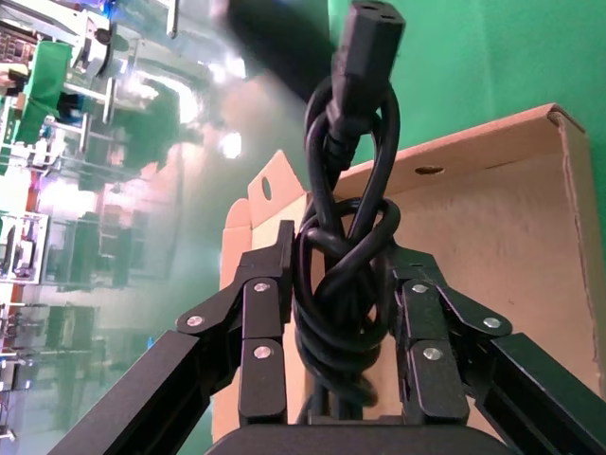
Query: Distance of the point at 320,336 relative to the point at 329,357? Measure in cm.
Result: It comes to 0.8 centimetres.
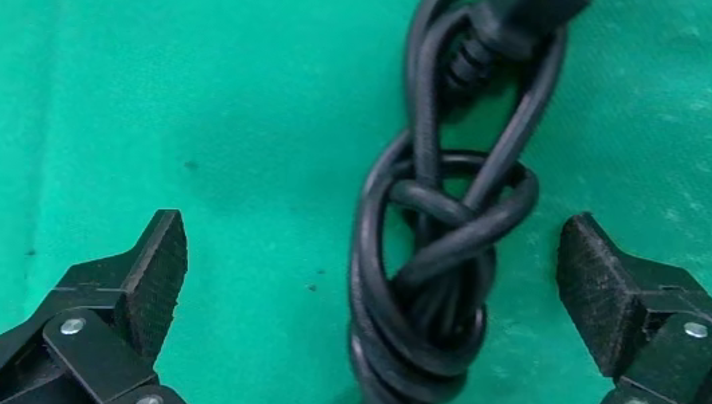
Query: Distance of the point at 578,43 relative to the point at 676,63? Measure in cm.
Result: It comes to 2.7 centimetres.
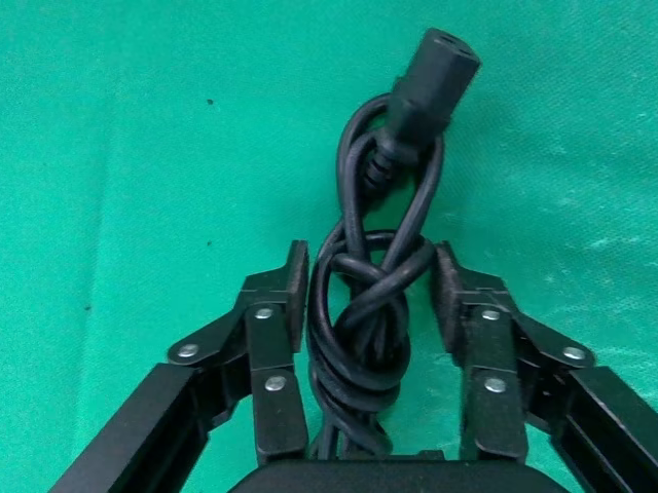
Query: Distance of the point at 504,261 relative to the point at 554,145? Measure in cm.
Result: It comes to 5.0 centimetres.
